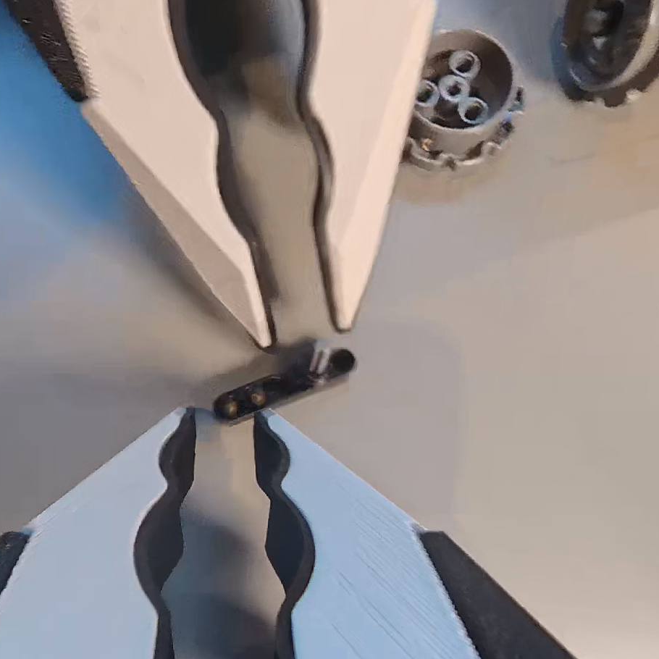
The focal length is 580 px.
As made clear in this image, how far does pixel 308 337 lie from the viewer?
0.549 ft

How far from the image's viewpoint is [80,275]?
0.546ft

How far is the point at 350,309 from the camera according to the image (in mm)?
150

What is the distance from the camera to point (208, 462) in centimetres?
15.2

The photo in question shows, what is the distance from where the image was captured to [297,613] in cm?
7.4

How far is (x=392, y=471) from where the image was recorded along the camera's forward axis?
157 mm

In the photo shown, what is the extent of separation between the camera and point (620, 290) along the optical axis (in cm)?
18.3

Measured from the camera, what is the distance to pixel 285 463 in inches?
4.38
